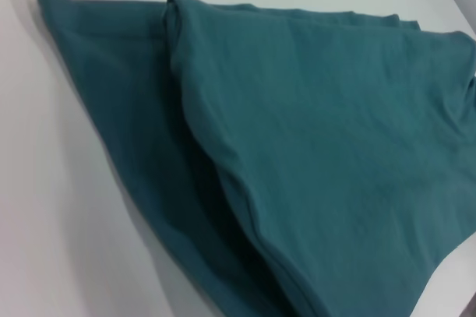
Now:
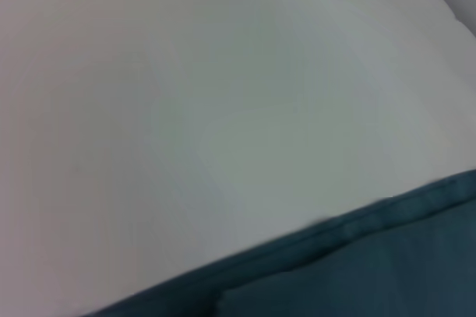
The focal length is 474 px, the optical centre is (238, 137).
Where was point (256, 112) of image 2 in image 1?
out of view
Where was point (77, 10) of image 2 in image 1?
out of view
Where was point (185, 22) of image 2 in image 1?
out of view
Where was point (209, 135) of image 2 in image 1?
out of view
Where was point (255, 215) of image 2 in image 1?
out of view
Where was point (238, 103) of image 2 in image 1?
out of view
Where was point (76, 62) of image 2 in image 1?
out of view
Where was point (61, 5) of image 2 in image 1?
out of view
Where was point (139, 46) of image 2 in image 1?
out of view
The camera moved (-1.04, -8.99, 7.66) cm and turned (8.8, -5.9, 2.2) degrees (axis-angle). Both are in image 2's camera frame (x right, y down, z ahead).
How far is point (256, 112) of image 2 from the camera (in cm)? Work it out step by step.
Same point in image 1: out of view, so can't triangulate
Depth by eye ≈ 32.5 cm
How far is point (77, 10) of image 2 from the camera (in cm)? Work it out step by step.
Same point in image 1: out of view, so can't triangulate
Depth by eye ≈ 28.2 cm
